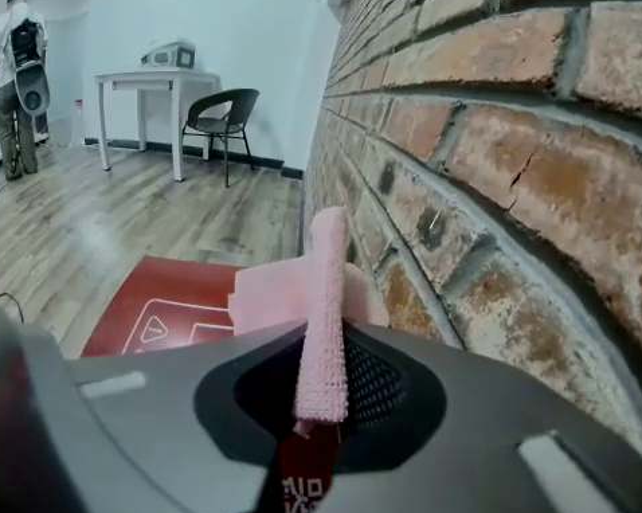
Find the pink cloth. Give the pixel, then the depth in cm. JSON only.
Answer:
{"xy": [329, 275], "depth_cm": 10.5}

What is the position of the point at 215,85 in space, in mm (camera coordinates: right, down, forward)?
(-897, -1375, 1206)

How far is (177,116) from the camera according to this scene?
0.940 meters

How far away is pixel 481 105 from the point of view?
75mm

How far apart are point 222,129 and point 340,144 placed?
1.209m

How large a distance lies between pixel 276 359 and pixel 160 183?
1.665 metres

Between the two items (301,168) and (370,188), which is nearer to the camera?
(370,188)

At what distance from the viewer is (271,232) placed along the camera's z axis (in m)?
1.083

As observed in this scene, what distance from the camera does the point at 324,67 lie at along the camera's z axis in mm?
1105

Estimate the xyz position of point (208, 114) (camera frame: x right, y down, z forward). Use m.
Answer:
(-0.995, -1.191, 1.367)

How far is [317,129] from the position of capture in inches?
43.47

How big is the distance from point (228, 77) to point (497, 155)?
1.962 m

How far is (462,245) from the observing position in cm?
9.6

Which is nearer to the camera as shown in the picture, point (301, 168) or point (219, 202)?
point (219, 202)

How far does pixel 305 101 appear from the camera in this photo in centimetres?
128.0

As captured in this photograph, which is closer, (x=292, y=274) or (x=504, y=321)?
(x=504, y=321)

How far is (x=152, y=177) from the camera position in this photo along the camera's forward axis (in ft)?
3.927

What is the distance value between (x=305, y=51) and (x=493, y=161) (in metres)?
1.820
